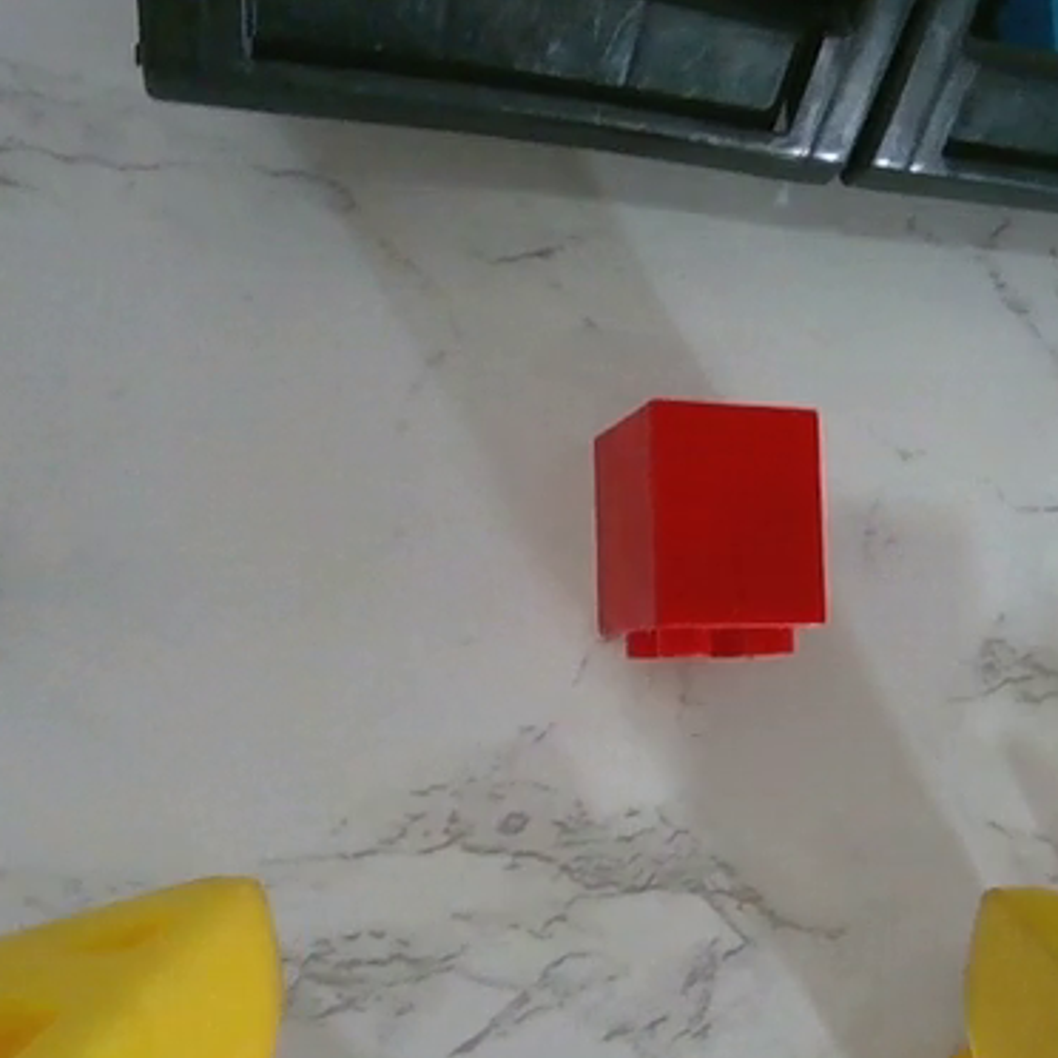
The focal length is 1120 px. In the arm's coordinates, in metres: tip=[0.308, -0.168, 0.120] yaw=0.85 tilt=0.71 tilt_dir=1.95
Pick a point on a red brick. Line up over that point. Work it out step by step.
Red brick: at (709, 524)
Going straight down, the gripper lands at: (405, 821)
Error right in the picture ~ 0.044 m
Error up in the picture ~ 0.051 m
Picture right, in the arm's axes = (cos(yaw), sin(yaw)) = (cos(0.85), sin(0.85)) = (0.660, 0.751)
Picture up, in the arm's axes = (-sin(yaw), cos(yaw)) = (-0.751, 0.660)
Move = error right * picture right + error up * picture up = 0.044 * (0.660, 0.751) + 0.051 * (-0.751, 0.660) = (-0.009, 0.067) m
Target = tip + move = (0.308, -0.168) + (-0.009, 0.067) = (0.299, -0.101) m
Distance to move = sqrt((-0.009)**2 + 0.067**2) = 0.068 m
Lined up before the move (within 0.02 m)? 0.068 >= 0.02, so no
